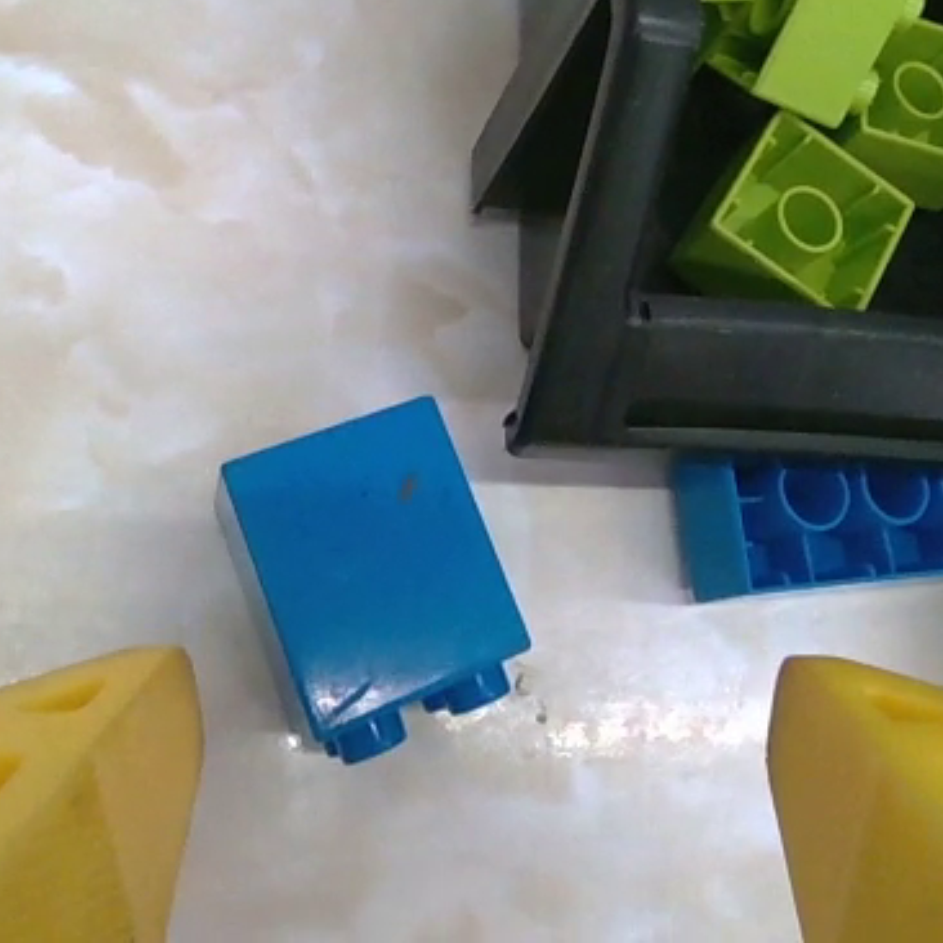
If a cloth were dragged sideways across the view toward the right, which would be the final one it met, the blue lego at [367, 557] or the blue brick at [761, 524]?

the blue brick

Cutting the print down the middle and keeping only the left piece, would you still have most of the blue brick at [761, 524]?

no

